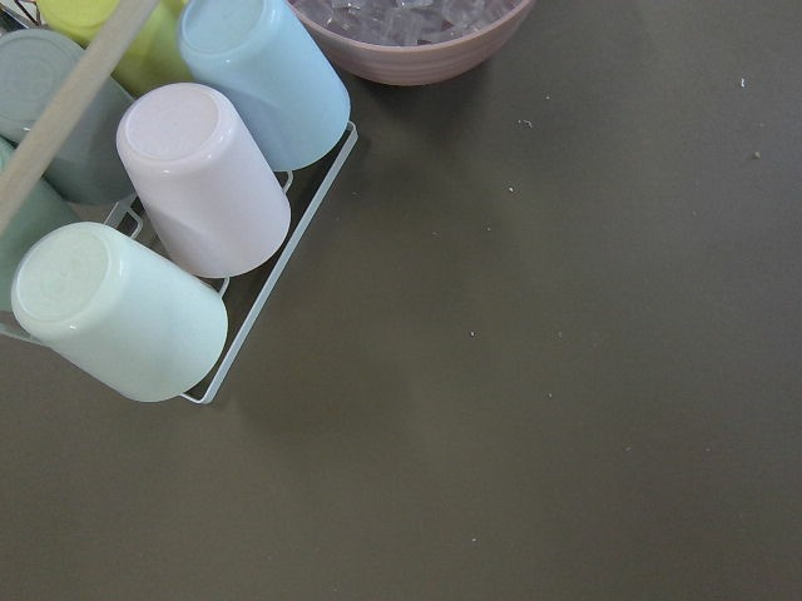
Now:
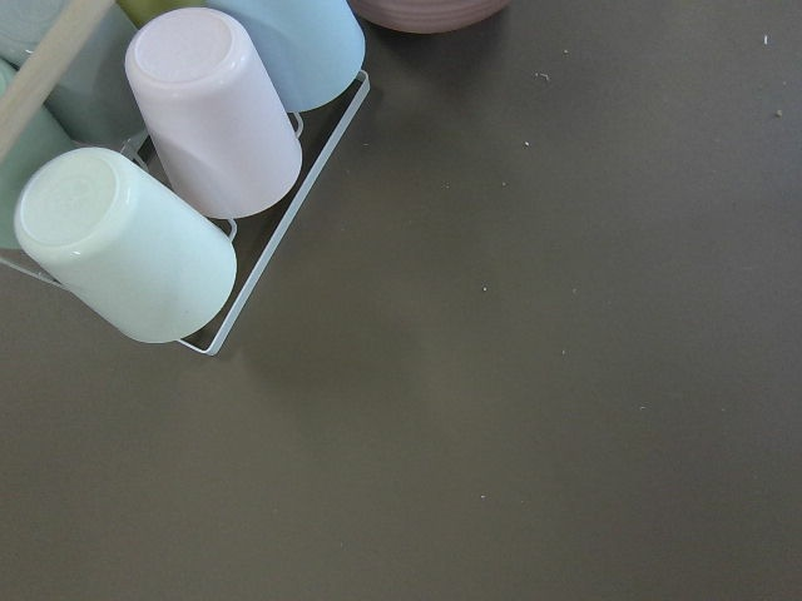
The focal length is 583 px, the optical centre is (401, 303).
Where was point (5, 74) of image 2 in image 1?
[4, 151]
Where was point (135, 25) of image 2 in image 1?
[130, 94]
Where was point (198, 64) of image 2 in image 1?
[186, 141]
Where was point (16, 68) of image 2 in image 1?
[14, 146]
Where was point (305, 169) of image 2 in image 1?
[294, 221]
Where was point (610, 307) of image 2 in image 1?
[595, 349]
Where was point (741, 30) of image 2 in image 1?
[717, 73]
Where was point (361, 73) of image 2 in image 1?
[349, 123]
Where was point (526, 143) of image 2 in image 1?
[510, 188]
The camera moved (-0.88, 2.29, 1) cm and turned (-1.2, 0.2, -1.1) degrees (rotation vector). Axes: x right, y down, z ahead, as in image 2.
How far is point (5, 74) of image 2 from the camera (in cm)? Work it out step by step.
Match in image 1: (4, 151)
Lens distortion: small
Corrected for the turn = (4, 151) rotated by (1.2, -0.2, 1.1) degrees = (2, 130)
Parallax in y = 130 - 74 = 56 px
Pixels from centre = 130 - 303 = -173 px
Depth = (focal length * move down - pixels from centre * move ahead) / parallax = (583 * 2.29 - (-173) * 1) / 56 = (1335.07 - (-173)) / 56 = 1508.07 / 56 = 26.9 cm
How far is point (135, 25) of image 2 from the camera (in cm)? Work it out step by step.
Match in image 1: (130, 94)
Lens distortion: small
Corrected for the turn = (130, 94) rotated by (1.2, -0.2, 1.1) degrees = (130, 75)
Parallax in y = 75 - 25 = 50 px
Pixels from centre = 75 - 303 = -228 px
Depth = (focal length * move down - pixels from centre * move ahead) / parallax = (583 * 2.29 - (-228) * 1) / 50 = (1335.07 - (-228)) / 50 = 1563.07 / 50 = 31.3 cm
